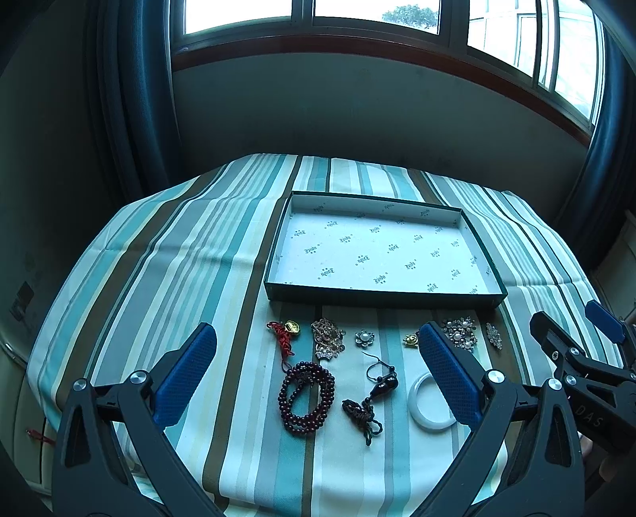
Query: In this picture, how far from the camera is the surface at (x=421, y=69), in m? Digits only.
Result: 0.598
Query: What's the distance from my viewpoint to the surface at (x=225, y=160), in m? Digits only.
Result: 0.901
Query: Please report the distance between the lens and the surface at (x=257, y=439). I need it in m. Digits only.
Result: 0.180
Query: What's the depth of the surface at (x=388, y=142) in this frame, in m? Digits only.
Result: 0.811
